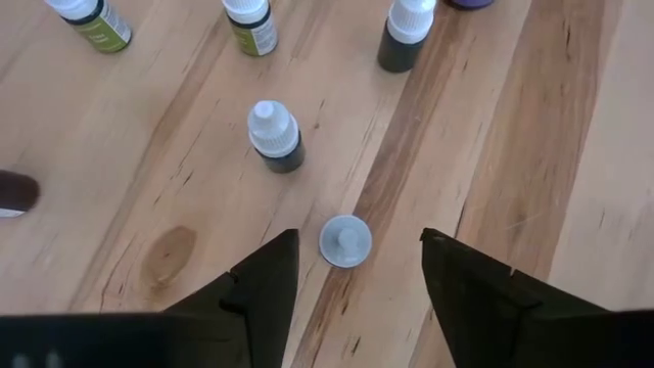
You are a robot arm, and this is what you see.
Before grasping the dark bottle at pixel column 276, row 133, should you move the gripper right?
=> No
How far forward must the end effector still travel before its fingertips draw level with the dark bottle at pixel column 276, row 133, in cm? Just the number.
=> 1.3
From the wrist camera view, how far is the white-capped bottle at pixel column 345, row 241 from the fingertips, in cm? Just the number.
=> 1.2
